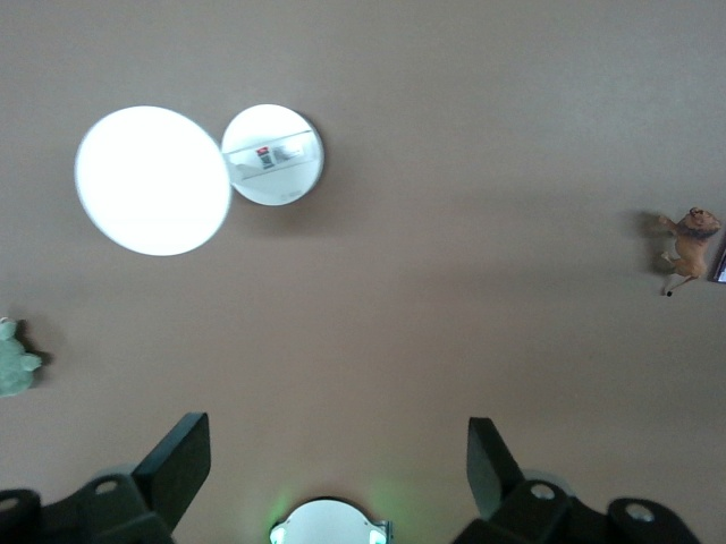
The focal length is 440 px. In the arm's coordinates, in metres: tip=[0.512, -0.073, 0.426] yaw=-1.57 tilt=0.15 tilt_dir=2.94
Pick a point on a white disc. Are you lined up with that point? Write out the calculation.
White disc: at (152, 175)
Spot straight below the gripper: (368, 248)
Offset right in the picture ≈ -0.163 m
Offset up in the picture ≈ 0.100 m
Picture right, in the arm's axes = (cos(yaw), sin(yaw)) = (cos(-1.57), sin(-1.57)) = (0.001, -1.000)
Picture up, in the arm's axes = (-sin(yaw), cos(yaw)) = (1.000, 0.001)
Move = offset right * picture right + offset up * picture up = -0.163 * (0.001, -1.000) + 0.100 * (1.000, 0.001) = (0.100, 0.163) m
Target = tip + move = (0.512, -0.073) + (0.100, 0.163) = (0.612, 0.090) m
Length of the move = sqrt(0.100^2 + 0.163^2) = 0.191 m
Lined up (within 0.02 m)? 0.191 >= 0.02, so no
